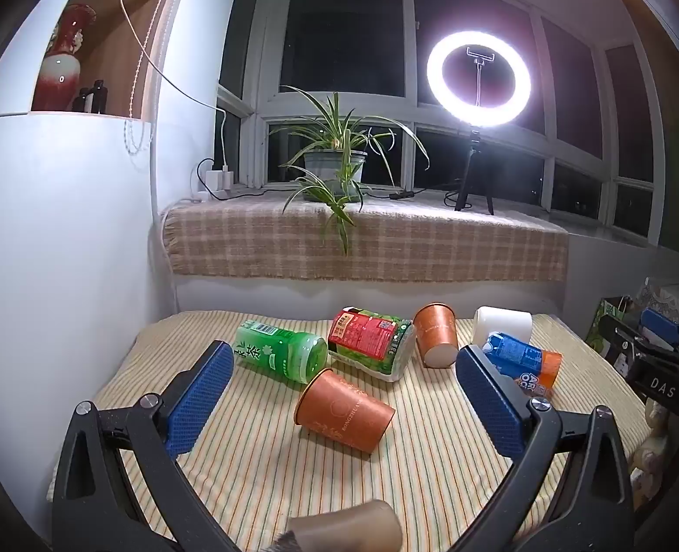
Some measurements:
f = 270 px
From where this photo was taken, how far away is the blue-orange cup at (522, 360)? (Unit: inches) 11.1 inches
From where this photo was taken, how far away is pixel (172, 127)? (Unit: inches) 17.5 inches
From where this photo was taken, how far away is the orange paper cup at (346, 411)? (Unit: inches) 8.8 inches
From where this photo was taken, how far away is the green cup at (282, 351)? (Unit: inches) 12.2 inches
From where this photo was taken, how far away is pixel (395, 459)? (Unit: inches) 8.7 inches
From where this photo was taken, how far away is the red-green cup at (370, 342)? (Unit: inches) 12.3 inches
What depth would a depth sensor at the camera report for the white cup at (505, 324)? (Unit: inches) 14.0 inches
